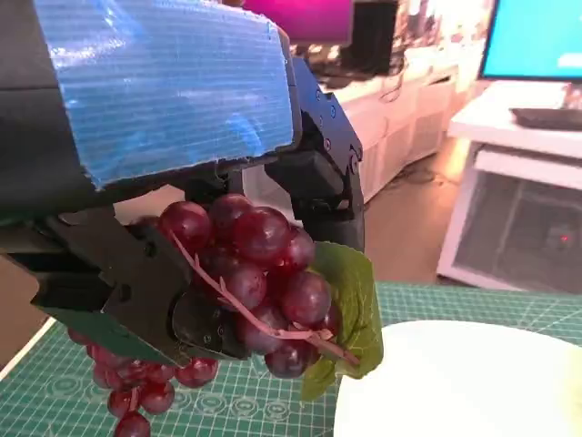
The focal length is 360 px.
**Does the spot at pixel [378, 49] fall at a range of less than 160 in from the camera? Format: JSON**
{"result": true}

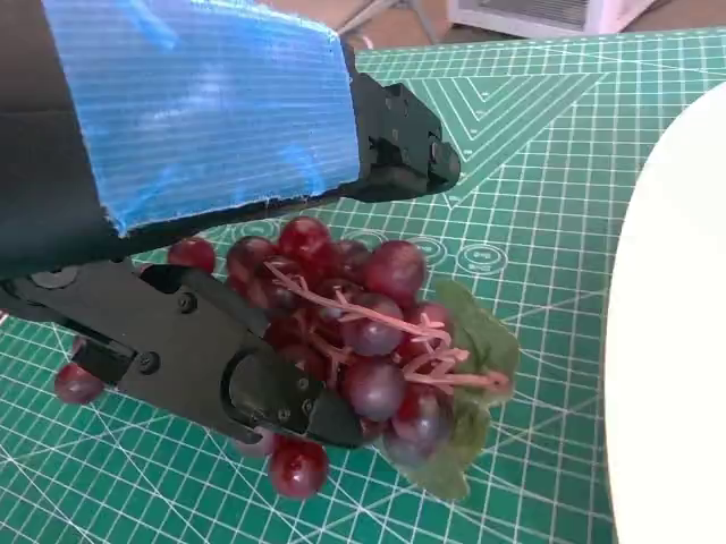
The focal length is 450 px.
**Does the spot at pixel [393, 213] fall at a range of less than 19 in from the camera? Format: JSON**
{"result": true}

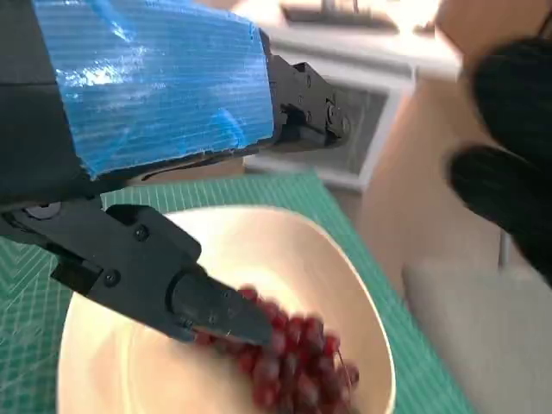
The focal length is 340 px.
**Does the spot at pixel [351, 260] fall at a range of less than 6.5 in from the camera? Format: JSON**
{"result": false}

